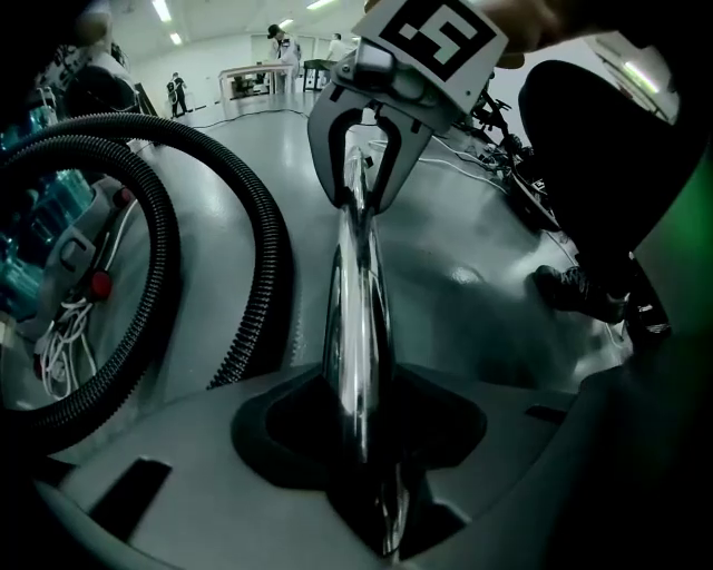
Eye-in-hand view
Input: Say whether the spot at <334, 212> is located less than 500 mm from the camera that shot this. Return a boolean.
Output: true
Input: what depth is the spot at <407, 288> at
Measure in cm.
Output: roughly 20.3 cm
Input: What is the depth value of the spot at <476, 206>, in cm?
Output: roughly 38.3 cm
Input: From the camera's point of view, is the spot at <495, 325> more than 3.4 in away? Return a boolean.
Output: true
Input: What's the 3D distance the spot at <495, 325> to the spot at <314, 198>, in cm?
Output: roughly 34.1 cm
